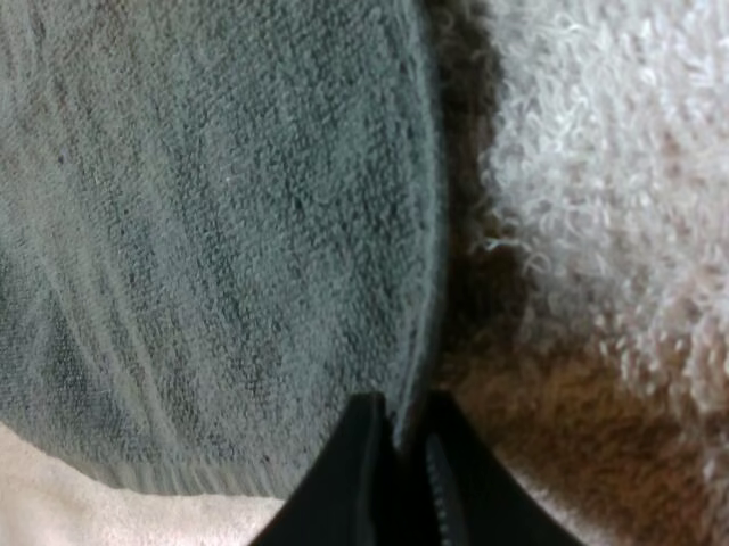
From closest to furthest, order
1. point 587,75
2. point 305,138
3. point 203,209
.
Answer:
1. point 587,75
2. point 305,138
3. point 203,209

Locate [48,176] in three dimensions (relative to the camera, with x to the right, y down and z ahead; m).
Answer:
(-0.099, -0.032, 0.213)

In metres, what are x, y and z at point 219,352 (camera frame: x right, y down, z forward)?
(-0.037, 0.016, 0.167)

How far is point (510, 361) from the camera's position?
10.8 centimetres

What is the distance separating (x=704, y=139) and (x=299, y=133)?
7.0cm

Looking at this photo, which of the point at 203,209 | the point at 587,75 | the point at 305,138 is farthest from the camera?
the point at 203,209

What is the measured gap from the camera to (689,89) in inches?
3.15

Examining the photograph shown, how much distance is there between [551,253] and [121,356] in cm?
14.8

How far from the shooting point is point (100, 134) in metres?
0.18

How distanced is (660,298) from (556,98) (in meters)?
0.03

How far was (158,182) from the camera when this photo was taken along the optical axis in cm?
16.8

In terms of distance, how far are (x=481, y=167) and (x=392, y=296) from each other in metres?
0.03

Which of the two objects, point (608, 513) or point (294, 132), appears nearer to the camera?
point (608, 513)

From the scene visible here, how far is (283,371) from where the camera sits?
0.492 ft

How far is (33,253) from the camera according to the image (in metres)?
0.23

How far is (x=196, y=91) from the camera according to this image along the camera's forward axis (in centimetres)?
14.8

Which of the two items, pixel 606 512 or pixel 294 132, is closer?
pixel 606 512

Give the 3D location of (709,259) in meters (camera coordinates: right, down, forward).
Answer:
(0.040, -0.003, 0.084)

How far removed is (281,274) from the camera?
142mm

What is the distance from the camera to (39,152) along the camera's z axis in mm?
211

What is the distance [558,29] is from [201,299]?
10.6 cm

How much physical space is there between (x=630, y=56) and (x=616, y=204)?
0.02m
